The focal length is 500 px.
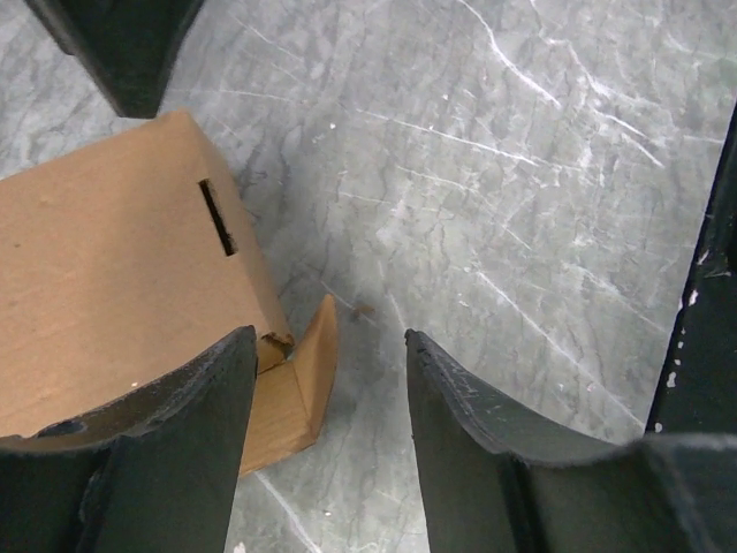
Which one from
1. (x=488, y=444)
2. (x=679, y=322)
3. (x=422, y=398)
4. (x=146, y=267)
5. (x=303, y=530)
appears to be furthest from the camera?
(x=679, y=322)

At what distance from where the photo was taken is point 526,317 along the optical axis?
0.710 ft

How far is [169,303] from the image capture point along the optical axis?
16.2cm

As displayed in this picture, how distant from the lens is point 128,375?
0.513ft

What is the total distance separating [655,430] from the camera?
0.675 feet

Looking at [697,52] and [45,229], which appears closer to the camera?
[45,229]

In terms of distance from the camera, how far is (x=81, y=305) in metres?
0.16

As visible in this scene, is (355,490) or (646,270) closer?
(355,490)

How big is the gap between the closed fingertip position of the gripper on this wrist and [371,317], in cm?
6.7

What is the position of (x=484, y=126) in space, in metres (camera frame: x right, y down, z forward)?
(0.055, -0.071, 0.238)

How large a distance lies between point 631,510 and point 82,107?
274mm

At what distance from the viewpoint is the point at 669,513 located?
0.111 feet

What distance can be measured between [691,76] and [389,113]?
5.88 inches

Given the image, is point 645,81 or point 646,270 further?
point 645,81

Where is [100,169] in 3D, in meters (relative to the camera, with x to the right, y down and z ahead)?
(-0.096, -0.038, 0.173)

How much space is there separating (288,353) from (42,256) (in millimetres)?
91

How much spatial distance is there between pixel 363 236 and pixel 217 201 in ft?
0.24

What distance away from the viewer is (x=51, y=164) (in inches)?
6.84

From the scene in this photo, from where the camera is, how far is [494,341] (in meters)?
0.21

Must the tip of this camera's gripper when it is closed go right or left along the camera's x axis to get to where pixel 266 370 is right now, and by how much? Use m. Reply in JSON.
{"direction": "left", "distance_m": 0.024}

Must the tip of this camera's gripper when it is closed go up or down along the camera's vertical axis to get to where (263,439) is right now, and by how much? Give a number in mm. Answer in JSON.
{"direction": "down", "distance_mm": 36}

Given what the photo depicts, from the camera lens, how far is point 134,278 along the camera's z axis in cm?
16.4

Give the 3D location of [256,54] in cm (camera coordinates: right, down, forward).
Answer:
(-5.6, -11.0, 24.5)

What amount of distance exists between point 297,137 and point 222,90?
46mm

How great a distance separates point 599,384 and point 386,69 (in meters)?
0.17

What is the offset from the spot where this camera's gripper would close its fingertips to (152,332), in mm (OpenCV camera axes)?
(-59, 0, 11)

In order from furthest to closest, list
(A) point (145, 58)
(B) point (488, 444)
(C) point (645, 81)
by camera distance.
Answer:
1. (C) point (645, 81)
2. (A) point (145, 58)
3. (B) point (488, 444)
